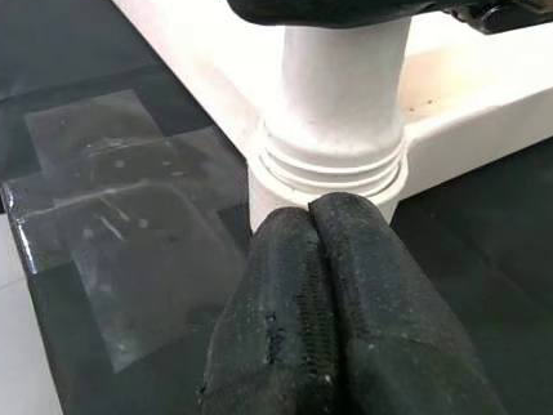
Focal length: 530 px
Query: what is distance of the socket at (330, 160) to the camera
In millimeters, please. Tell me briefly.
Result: From the lens, the socket at (330, 160) is about 149 mm away.
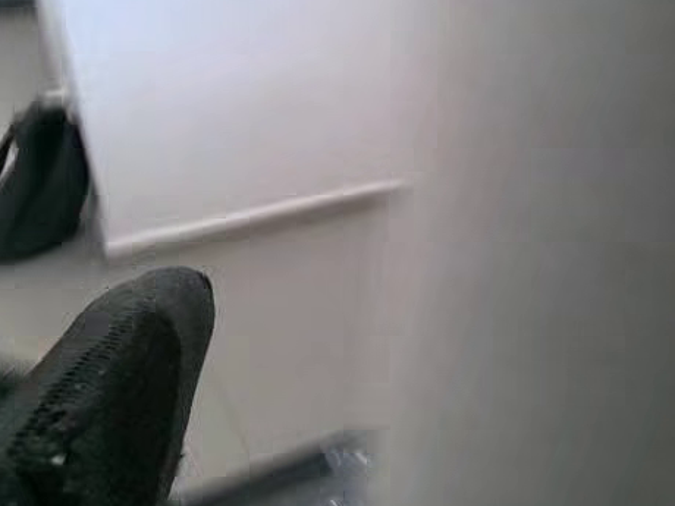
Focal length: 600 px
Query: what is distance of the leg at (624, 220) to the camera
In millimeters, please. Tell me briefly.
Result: From the lens, the leg at (624, 220) is about 43 mm away.
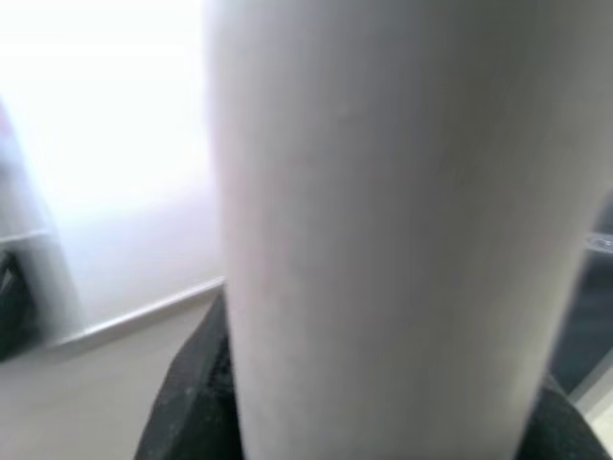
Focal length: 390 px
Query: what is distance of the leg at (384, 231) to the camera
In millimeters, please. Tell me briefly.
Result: From the lens, the leg at (384, 231) is about 50 mm away.
